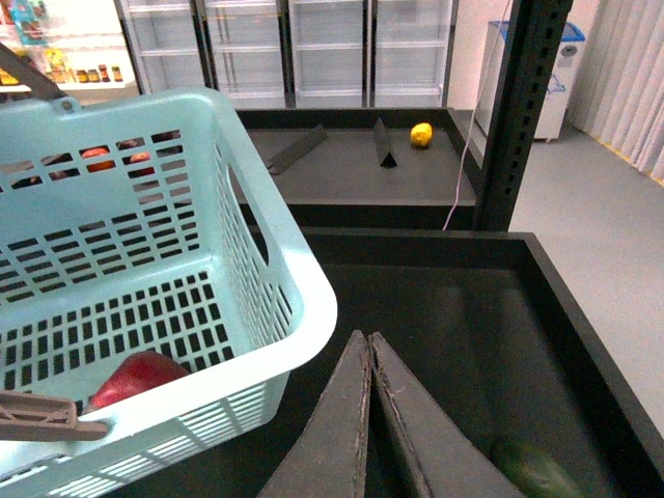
From the camera's point of view, is the surface at (x=73, y=186) or the surface at (x=626, y=443) farther away?
Of the two, the surface at (x=626, y=443) and the surface at (x=73, y=186), the farther is the surface at (x=626, y=443).
What distance separates the surface at (x=25, y=353) from the camera in inches?
The distance between the lens and the surface at (x=25, y=353) is 16.0 inches.
Please determine whether the surface at (x=214, y=282) is closer to the camera than the surface at (x=302, y=145).
Yes.
Could you estimate how far the surface at (x=144, y=321) is from the camera in inches?
The surface at (x=144, y=321) has a depth from the camera of 16.8 inches.
What's the distance to the surface at (x=180, y=296) from the camera position in inches?
The picture puts the surface at (x=180, y=296) at a depth of 18.0 inches.
